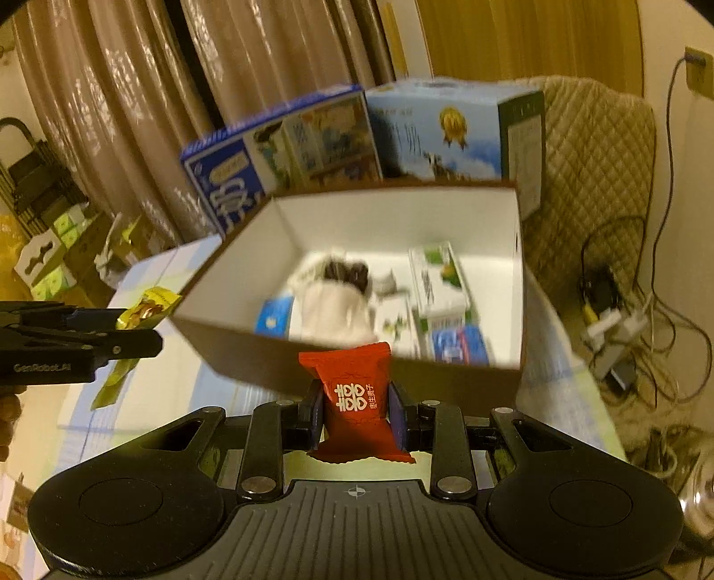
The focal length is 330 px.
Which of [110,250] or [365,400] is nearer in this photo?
[365,400]

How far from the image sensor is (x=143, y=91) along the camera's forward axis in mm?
1082

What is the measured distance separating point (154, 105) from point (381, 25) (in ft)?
3.573

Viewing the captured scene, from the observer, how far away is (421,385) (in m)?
0.230

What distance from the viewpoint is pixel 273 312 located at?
0.448 metres

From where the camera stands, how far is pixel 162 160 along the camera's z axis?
1365mm

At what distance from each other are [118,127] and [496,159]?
1761 millimetres

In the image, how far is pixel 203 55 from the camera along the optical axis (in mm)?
1004

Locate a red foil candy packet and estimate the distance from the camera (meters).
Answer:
[355, 402], 0.130 meters

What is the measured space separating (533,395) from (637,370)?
0.516m

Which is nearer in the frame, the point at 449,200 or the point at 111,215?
the point at 449,200

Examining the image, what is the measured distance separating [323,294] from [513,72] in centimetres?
53.5

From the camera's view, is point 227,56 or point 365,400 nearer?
point 365,400

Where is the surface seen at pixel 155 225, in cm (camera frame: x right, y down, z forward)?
(-111.4, -46.5, 158.1)

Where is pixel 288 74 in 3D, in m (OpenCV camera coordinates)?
(-0.283, -0.982, 1.127)

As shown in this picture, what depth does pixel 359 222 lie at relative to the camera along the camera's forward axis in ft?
1.488

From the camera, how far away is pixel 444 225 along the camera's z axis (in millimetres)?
408

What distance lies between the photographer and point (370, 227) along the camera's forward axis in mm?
453
